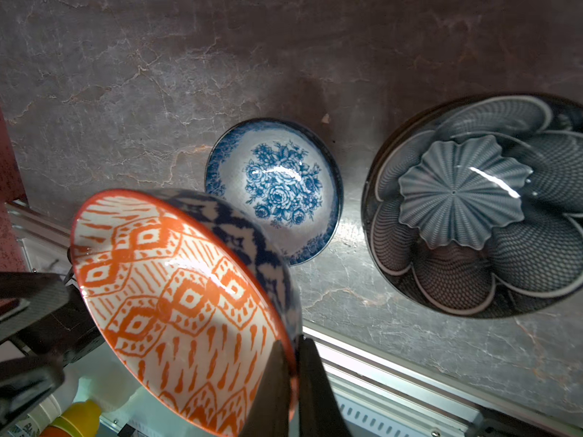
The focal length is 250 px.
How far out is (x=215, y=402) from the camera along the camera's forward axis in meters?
0.13

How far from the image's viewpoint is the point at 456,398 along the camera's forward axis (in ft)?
0.98

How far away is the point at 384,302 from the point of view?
28.1 cm

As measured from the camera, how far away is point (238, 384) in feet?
0.43

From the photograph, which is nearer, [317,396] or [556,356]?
[317,396]

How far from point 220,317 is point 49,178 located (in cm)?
44.2

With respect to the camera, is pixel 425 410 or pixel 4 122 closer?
pixel 425 410

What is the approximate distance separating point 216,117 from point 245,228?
0.22m

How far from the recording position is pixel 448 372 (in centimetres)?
28.6

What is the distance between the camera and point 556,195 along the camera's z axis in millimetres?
132

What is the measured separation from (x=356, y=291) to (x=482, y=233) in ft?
0.50

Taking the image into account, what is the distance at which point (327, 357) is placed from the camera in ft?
1.10

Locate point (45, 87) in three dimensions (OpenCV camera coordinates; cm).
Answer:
(-33.8, -16.8, 33.1)

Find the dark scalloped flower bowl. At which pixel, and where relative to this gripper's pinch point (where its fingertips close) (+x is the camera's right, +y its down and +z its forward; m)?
(495, 203), offset (0.130, -0.058, 0.061)

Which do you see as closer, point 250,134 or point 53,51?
point 250,134

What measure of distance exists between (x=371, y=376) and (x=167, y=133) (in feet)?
1.26

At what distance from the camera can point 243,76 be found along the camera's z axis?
24.4 cm

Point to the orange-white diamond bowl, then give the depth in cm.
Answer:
(180, 295), 15.2 cm

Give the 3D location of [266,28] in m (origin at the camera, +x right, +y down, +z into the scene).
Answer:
(-0.023, -0.163, 0.222)
